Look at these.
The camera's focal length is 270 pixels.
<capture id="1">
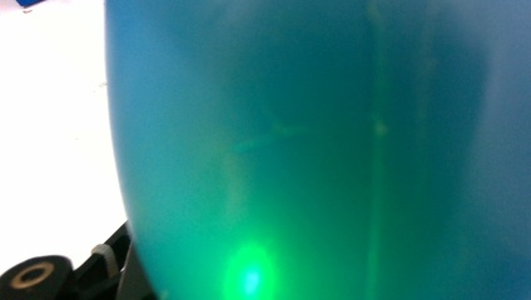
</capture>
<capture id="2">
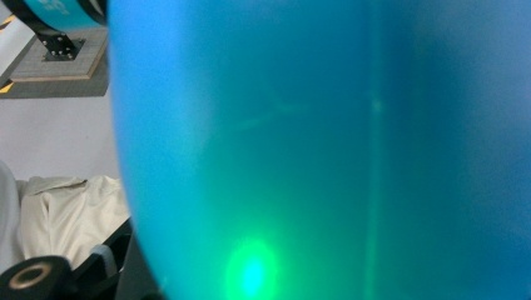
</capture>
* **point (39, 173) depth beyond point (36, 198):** 69 cm
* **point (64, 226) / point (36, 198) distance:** 6 cm
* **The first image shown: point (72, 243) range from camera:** 18 cm
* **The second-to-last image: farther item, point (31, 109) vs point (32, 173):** Point (31, 109)
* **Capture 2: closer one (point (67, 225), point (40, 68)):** Point (67, 225)
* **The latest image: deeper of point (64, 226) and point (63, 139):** Point (63, 139)
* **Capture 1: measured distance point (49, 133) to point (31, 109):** 4 cm
